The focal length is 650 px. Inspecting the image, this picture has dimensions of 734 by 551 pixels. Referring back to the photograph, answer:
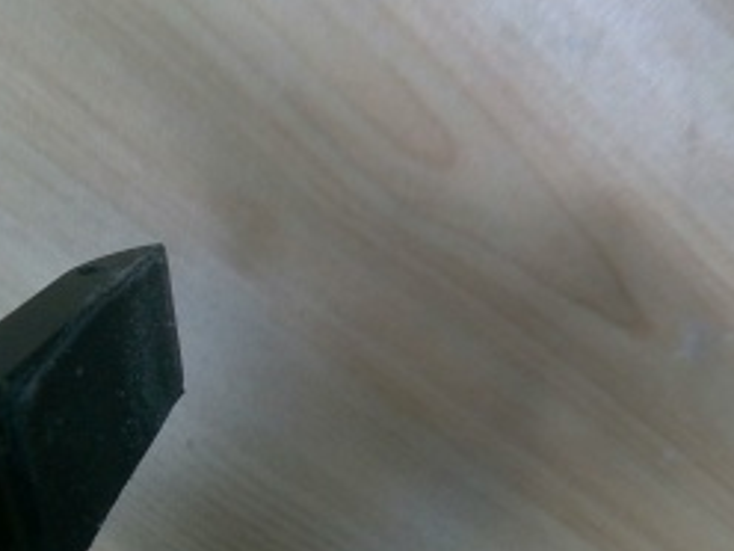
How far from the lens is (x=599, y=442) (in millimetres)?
126

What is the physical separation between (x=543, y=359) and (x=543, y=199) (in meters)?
0.03

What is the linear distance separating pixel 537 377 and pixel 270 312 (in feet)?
0.17

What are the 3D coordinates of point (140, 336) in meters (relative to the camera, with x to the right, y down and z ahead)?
(-0.029, 0.008, 0.086)

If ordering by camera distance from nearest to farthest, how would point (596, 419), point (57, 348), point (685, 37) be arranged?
point (57, 348) < point (685, 37) < point (596, 419)

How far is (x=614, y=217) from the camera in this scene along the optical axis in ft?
0.37

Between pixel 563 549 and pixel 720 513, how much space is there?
34mm

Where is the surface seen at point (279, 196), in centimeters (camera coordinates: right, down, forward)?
(-1.5, -1.4, 11.4)

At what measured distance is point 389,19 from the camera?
10.5 cm

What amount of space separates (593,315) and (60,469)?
8.9 centimetres

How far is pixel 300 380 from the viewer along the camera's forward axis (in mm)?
124

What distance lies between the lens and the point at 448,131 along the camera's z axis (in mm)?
109

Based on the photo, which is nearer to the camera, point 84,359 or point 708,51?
point 84,359

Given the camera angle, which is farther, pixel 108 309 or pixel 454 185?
pixel 454 185

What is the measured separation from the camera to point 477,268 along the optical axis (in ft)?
0.38

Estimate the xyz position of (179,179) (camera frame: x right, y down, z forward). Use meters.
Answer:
(-0.032, -0.017, 0.114)

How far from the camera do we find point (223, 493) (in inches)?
5.17

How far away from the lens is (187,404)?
12.6 cm

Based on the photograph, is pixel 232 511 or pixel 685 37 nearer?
pixel 685 37

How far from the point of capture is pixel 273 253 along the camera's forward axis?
0.12 meters

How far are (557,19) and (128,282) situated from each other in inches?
3.06

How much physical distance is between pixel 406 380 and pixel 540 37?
66 mm

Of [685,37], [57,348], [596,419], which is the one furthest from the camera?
[596,419]
